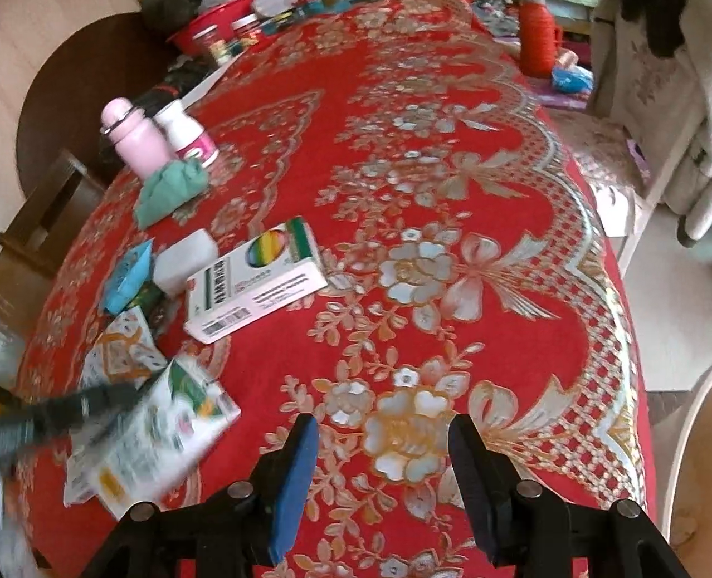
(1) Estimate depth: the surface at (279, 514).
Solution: 0.068 m
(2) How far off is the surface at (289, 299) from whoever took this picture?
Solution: 0.234 m
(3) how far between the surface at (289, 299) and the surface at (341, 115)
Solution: 0.271 m
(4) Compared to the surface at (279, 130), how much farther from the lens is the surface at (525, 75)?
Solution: 0.541 m
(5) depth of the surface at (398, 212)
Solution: 0.256 m
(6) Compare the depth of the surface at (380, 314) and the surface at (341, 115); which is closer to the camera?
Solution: the surface at (380, 314)
